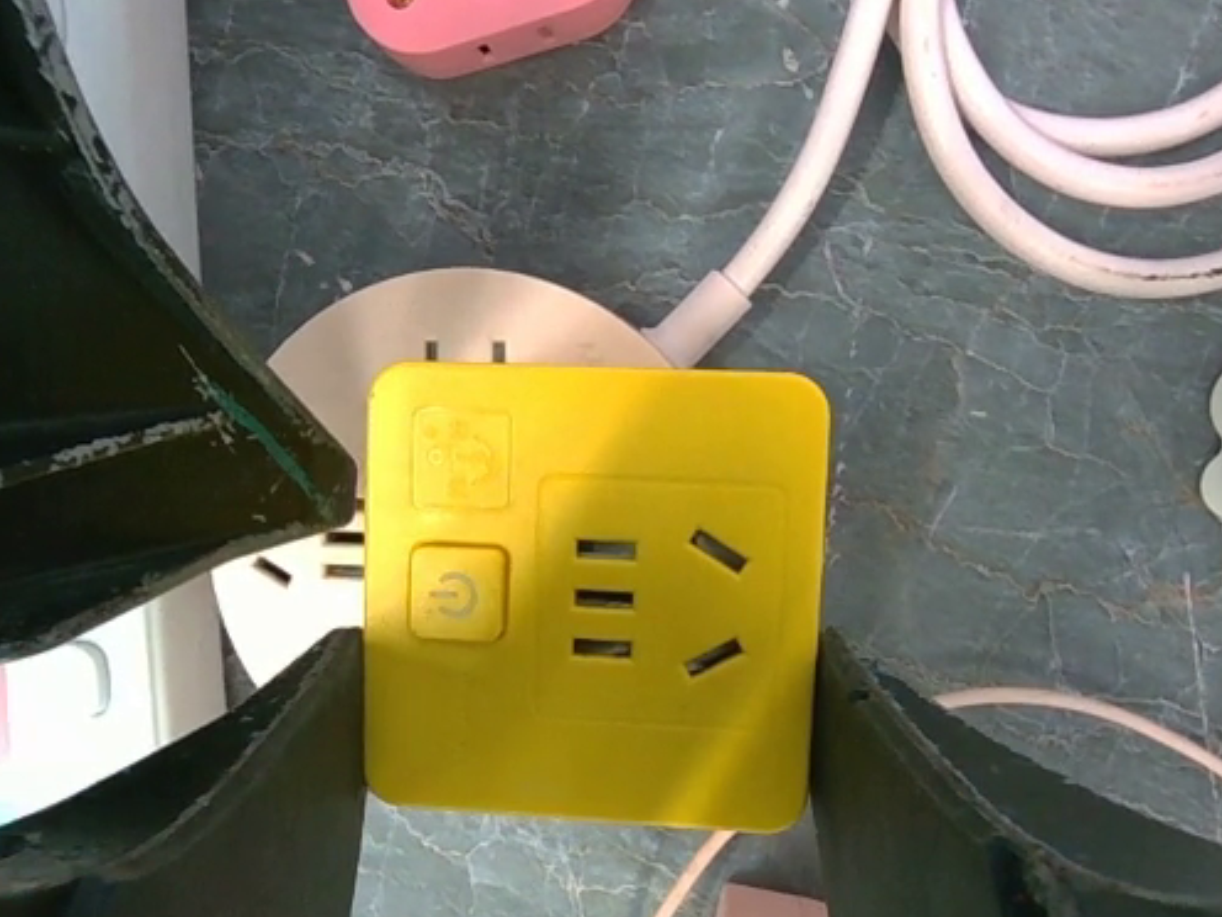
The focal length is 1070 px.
- Using top-left origin pixel coordinates, which of the pink adapter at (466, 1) or the yellow plug has the minimum vertical coordinate?
A. the pink adapter
B. the yellow plug
- A
- If the photo is rotated 90 degrees clockwise, which ends up farther left: the pink adapter or the yellow plug?
A. the pink adapter
B. the yellow plug
- B
- A laser rangefinder at the camera fires one pulse that strikes both the pink adapter and the yellow plug. Does the reflection off the pink adapter come back later?
A. yes
B. no
- A
